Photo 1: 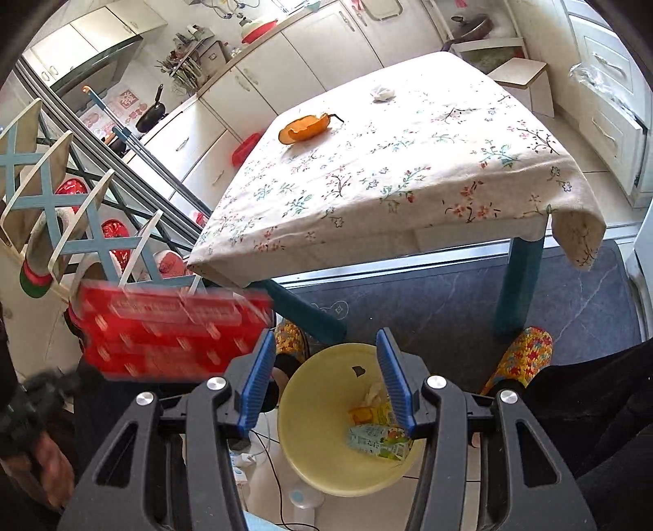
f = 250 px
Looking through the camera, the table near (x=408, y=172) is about 194 mm away.
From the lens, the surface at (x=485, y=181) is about 151 mm away.
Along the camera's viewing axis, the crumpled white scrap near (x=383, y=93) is 313 mm out.
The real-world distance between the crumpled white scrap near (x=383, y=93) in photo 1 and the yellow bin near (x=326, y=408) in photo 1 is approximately 547 mm.
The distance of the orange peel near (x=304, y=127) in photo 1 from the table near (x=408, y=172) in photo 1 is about 244 mm.
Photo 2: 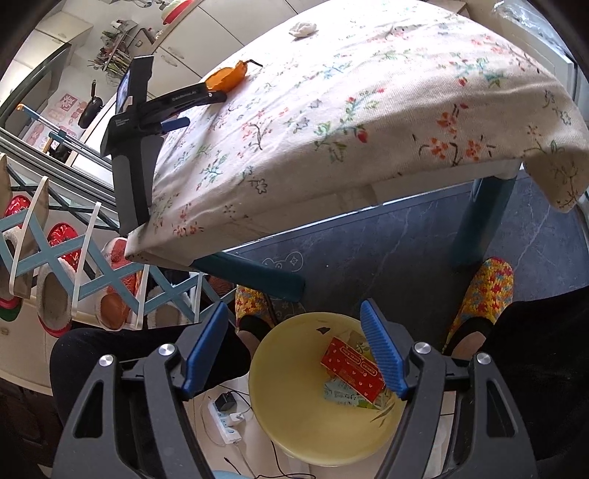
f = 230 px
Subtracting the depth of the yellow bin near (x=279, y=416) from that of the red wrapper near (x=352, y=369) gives 94 mm.
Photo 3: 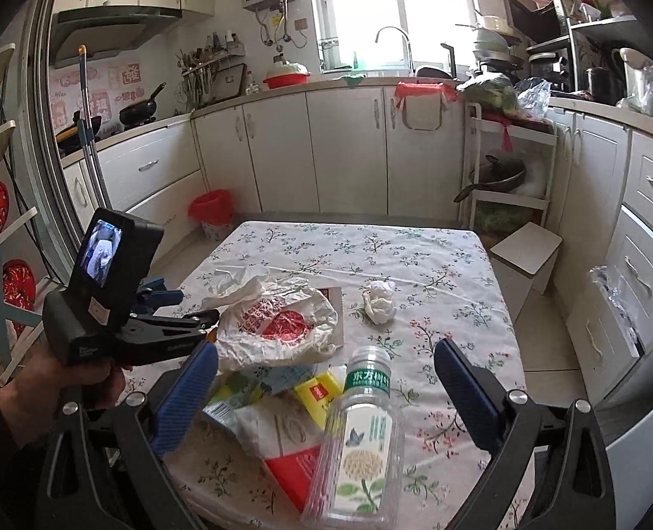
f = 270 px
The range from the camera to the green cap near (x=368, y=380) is 194 mm.
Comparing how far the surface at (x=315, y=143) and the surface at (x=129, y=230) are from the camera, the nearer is the surface at (x=129, y=230).
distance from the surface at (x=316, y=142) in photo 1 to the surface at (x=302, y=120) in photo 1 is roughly 63 mm
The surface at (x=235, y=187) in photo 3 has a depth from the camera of 1507 mm.
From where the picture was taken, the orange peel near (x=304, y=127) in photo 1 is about 356 mm away.
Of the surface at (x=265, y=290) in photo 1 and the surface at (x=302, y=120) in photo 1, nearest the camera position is the surface at (x=302, y=120) in photo 1.
